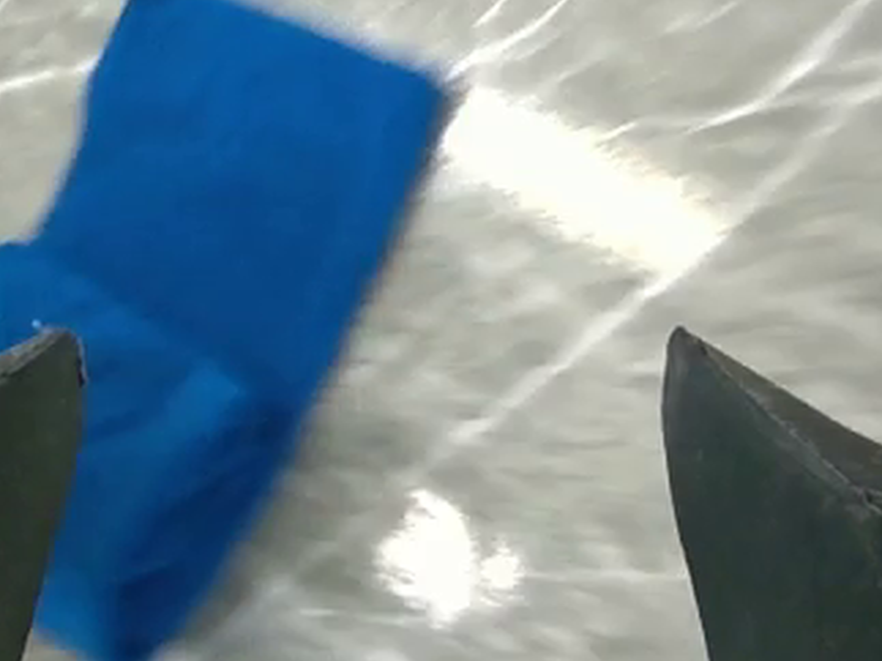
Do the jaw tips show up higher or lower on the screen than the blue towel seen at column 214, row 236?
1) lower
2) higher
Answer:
1)
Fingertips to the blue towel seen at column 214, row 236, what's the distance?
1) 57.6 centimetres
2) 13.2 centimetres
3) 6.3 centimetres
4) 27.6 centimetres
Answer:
4)
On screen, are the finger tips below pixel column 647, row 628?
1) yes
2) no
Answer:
2)
